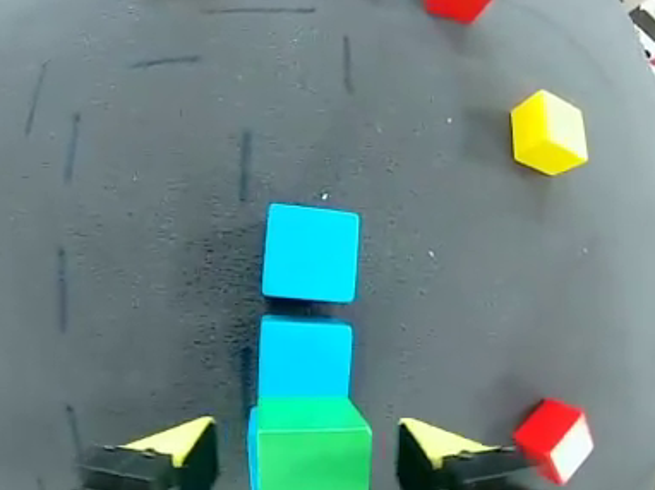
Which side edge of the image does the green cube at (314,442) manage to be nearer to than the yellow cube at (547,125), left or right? Left
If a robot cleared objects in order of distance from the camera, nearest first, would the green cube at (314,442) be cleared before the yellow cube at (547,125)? Yes
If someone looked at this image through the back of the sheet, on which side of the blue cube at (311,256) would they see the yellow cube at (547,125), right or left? Left
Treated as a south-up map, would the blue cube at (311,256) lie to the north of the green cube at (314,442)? No
